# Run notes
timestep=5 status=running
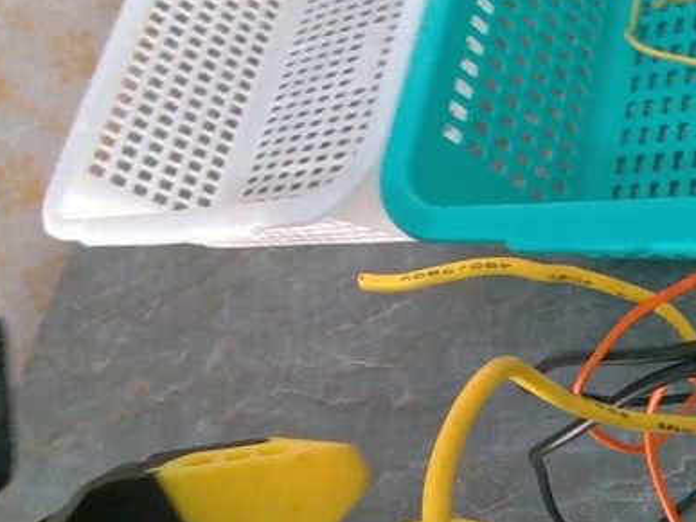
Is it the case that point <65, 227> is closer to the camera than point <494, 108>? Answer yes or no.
no
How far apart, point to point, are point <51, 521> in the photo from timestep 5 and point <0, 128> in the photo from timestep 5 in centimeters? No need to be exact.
57 centimeters
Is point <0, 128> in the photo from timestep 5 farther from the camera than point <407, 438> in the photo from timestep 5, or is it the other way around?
point <0, 128> in the photo from timestep 5
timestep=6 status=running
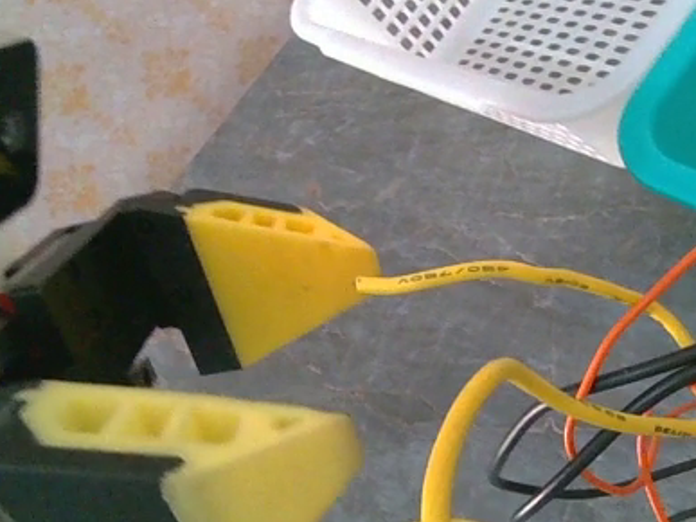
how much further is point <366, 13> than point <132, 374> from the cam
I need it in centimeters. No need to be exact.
24 centimeters
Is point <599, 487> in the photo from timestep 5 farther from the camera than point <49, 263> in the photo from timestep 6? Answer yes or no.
yes
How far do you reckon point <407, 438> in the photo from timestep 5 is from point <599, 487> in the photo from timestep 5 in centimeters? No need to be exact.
10 centimeters
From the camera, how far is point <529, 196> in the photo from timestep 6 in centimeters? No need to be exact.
41 centimeters
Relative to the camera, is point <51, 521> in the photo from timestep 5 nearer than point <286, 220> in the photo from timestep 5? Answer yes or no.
yes
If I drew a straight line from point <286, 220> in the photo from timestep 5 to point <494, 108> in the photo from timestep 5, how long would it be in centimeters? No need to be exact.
10 centimeters
